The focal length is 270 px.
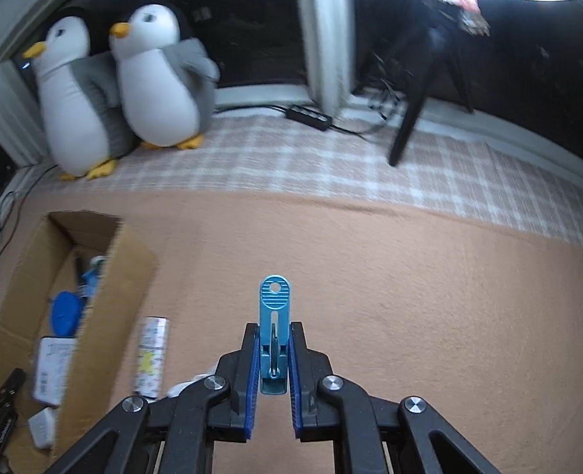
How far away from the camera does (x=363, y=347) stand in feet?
0.587

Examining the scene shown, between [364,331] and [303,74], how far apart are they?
0.348 metres

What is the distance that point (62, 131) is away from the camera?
268 millimetres

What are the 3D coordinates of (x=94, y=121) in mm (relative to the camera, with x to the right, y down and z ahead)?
(-279, -178, 285)

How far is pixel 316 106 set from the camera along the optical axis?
0.342 metres

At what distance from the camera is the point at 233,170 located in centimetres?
29.5

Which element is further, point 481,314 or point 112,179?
point 112,179

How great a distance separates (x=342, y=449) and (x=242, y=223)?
218 millimetres

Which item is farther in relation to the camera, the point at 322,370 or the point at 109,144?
the point at 109,144

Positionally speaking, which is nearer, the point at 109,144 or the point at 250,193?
the point at 250,193

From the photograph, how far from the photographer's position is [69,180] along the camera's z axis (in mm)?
354

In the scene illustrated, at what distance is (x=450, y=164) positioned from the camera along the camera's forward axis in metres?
0.276

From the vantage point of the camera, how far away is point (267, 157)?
0.300 m

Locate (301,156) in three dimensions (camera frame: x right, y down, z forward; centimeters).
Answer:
(1.2, -9.1, 29.4)

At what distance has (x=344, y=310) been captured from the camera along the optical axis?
0.195m

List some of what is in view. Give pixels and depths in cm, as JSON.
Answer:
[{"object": "black stand leg", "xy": [410, 117], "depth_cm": 23.8}, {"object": "box", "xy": [107, 308], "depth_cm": 16.1}, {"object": "checked cloth", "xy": [315, 165], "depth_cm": 28.5}, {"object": "printed small packet", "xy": [150, 358], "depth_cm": 17.5}]

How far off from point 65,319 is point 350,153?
0.355 metres

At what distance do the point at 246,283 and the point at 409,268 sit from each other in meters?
0.137
